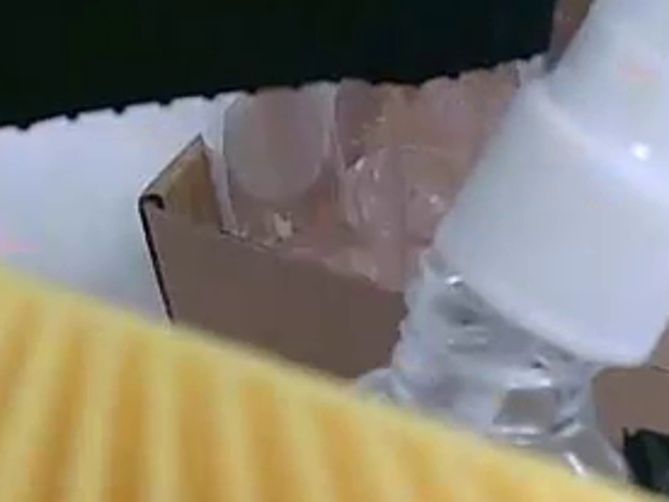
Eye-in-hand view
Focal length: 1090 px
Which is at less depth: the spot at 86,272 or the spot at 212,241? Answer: The spot at 212,241
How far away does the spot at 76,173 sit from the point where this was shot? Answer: About 333mm
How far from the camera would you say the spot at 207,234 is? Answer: About 225mm
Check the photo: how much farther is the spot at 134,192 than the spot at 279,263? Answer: About 106mm
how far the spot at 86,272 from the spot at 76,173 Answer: About 43mm
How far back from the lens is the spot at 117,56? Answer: About 82mm
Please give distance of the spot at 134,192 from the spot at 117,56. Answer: About 246mm
